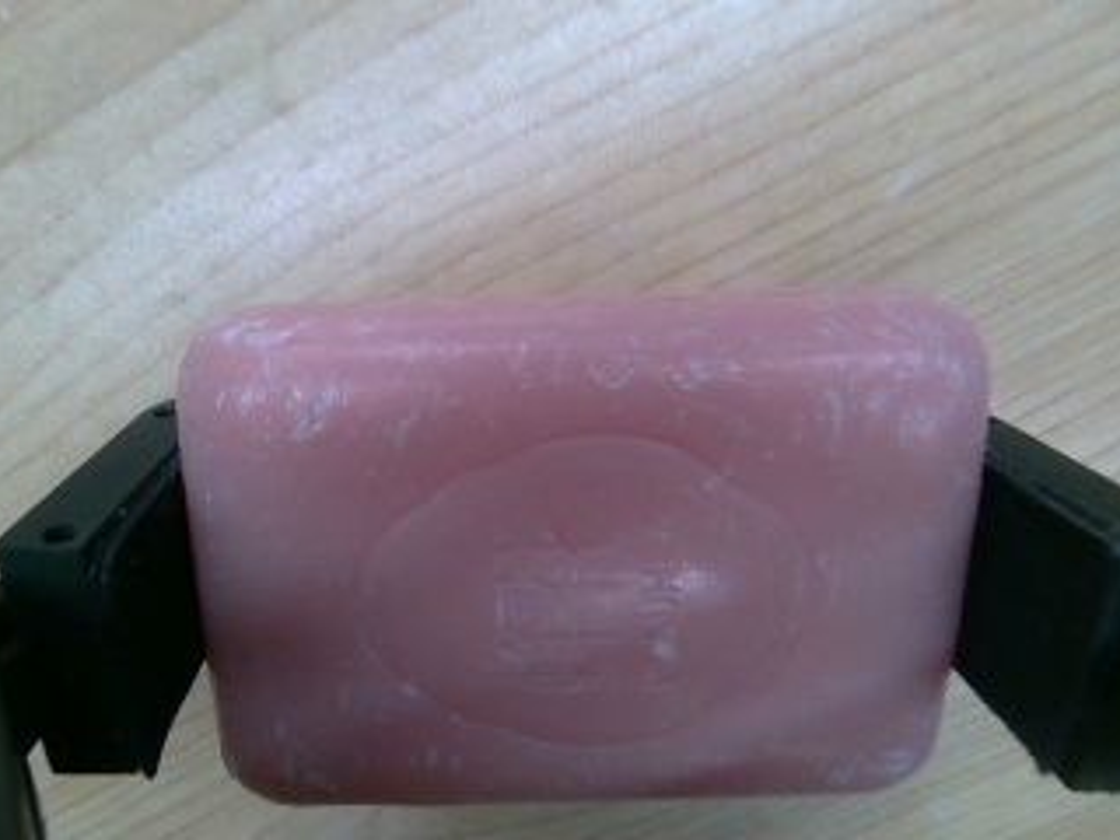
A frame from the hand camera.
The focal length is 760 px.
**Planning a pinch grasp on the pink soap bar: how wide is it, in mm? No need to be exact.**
51

